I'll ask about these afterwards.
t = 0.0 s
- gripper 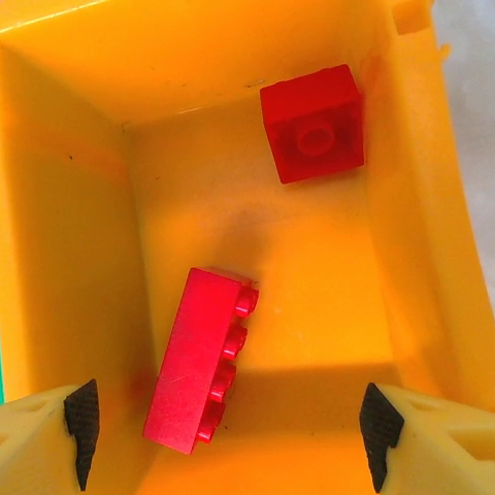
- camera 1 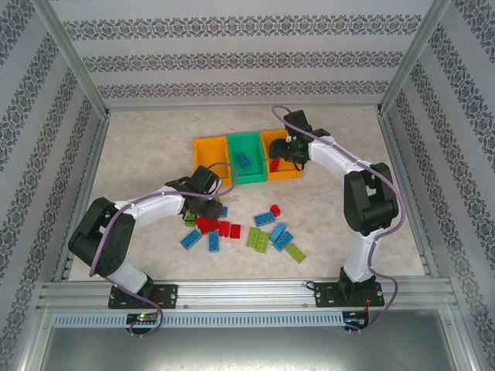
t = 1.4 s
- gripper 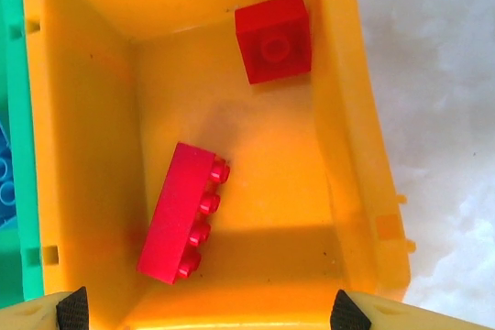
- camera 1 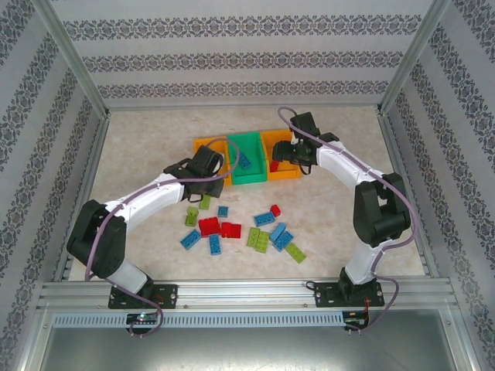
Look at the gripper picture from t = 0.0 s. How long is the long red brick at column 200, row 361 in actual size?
6.5cm
